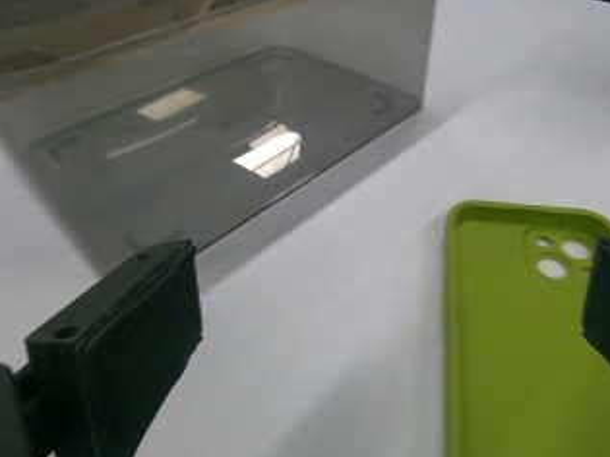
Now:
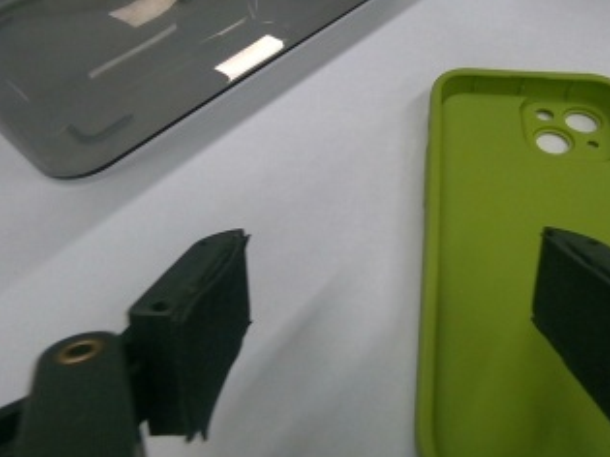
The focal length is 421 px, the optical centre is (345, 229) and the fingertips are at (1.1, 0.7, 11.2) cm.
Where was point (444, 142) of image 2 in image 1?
[459, 264]
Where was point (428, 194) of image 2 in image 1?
[448, 311]
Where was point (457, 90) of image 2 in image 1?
[469, 217]
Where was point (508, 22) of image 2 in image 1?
[507, 155]
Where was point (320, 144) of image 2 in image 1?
[350, 261]
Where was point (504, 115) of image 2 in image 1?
[509, 240]
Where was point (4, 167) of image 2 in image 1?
[66, 274]
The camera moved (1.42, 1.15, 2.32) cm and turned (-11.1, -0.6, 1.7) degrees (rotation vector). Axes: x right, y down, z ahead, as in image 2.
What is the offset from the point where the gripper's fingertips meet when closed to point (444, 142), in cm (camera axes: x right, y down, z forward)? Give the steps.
In image 1: (459, 264)
Lens distortion: small
Corrected for the turn = (459, 264) rotated by (11.1, 0.6, -1.7) degrees = (464, 179)
Disparity in y = 179 - 142 = 37 px
Pixels from centre = 179 - 229 = -50 px
Depth = (focal length * move down - pixels from centre * move ahead) / disparity = (421 * 1.15 - (-50) * 2.32) / 37 = (484.15 - (-116)) / 37 = 600.15 / 37 = 16.2 cm
Right of the camera = (x - centre x) * depth / focal length = (444 - 345) * 16.2 / 421 = 3.8 cm
Down from the camera = (y - centre y) * depth / focal length = (142 - 229) * 16.2 / 421 = -3.3 cm
From the fingertips = (right, down, depth) - fingertips = (3.8, -3.3, 16.2) - (1.1, 0.7, 11.2) = (2.7, -4.0, 5.0) cm
Would the fingertips close on that exact spot? no
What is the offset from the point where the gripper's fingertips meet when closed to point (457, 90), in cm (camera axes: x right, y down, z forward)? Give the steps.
In image 1: (469, 217)
Lens distortion: small
Corrected for the turn = (469, 217) rotated by (11.1, 0.6, -1.7) degrees = (475, 130)
Disparity in y = 130 - 90 = 40 px
Pixels from centre = 130 - 229 = -99 px
Depth = (focal length * move down - pixels from centre * move ahead) / disparity = (421 * 1.15 - (-99) * 2.32) / 40 = (484.15 - (-229.68)) / 40 = 713.83 / 40 = 17.8 cm
Right of the camera = (x - centre x) * depth / focal length = (457 - 345) * 17.8 / 421 = 4.7 cm
Down from the camera = (y - centre y) * depth / focal length = (90 - 229) * 17.8 / 421 = -5.9 cm
From the fingertips = (right, down, depth) - fingertips = (4.7, -5.9, 17.8) - (1.1, 0.7, 11.2) = (3.6, -6.6, 6.6) cm
Would the fingertips close on that exact spot? no
